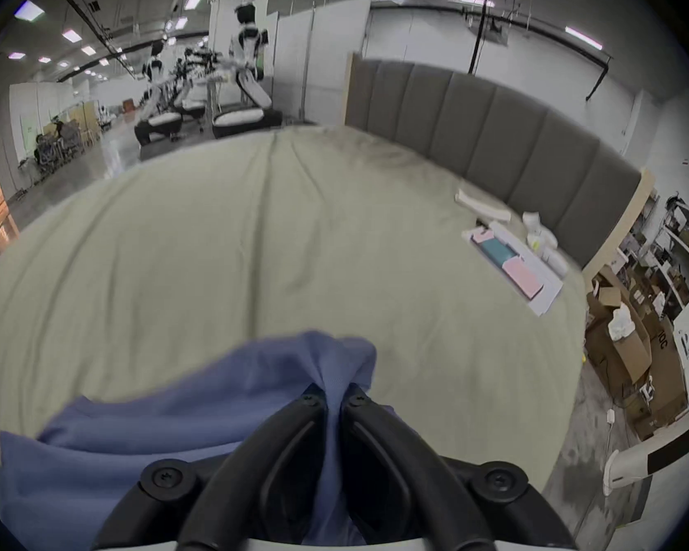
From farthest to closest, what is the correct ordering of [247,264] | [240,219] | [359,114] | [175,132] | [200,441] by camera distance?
[175,132], [359,114], [240,219], [247,264], [200,441]

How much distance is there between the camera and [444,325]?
0.240 m

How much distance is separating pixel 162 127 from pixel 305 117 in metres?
2.069

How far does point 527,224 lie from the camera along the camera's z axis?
0.487m

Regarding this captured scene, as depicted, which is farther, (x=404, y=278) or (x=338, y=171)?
(x=338, y=171)

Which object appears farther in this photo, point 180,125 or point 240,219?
point 180,125

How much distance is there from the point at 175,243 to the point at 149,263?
47 millimetres

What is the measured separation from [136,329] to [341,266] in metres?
0.244

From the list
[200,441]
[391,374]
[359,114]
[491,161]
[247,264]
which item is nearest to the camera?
[200,441]

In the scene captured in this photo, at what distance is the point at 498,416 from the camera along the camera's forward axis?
168mm

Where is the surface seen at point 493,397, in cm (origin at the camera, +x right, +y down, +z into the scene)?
(15.1, 12.0, 18.2)

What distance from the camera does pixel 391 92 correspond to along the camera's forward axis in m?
0.700

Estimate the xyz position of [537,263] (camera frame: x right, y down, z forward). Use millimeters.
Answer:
(384, -28, 361)

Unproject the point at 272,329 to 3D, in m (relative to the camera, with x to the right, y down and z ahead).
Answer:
(-0.067, 0.050, 0.204)

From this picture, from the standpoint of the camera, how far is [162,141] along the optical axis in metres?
2.253

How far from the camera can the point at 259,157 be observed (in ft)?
1.706

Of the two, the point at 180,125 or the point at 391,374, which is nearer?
the point at 391,374

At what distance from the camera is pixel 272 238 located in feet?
0.972

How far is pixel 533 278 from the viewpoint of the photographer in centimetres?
33.0

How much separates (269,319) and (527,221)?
65.4 centimetres

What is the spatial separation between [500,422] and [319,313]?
214 millimetres

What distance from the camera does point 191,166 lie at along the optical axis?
0.466m

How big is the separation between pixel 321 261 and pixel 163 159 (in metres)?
0.678
